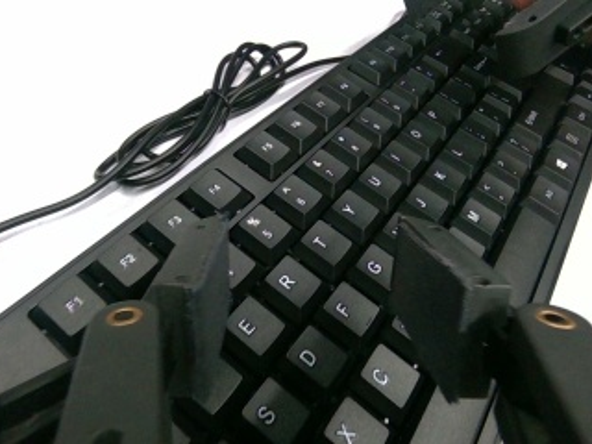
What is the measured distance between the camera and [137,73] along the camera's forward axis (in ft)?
0.66

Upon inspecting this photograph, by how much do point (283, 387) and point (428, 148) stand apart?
11.7 cm

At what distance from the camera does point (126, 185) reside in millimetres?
159

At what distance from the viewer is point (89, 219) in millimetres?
148

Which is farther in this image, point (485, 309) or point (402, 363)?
point (402, 363)

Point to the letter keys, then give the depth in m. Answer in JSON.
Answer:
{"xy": [291, 283], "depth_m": 0.125}

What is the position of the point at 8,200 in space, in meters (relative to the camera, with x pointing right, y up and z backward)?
(-0.109, 0.008, -0.146)

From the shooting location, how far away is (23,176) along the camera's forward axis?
6.04 inches

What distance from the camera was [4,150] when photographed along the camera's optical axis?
0.16 m

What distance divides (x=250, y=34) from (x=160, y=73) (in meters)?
0.07

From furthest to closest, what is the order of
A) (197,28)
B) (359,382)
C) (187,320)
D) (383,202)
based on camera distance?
(197,28) > (383,202) > (359,382) > (187,320)

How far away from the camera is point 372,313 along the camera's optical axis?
12.4cm

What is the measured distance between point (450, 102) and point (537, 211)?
0.07m

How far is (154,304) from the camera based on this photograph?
0.07 metres

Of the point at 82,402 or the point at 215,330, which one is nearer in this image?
the point at 82,402

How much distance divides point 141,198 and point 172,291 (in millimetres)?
99

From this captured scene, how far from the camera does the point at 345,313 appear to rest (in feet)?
0.40

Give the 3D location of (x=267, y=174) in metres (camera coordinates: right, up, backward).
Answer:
(-0.011, 0.018, -0.152)
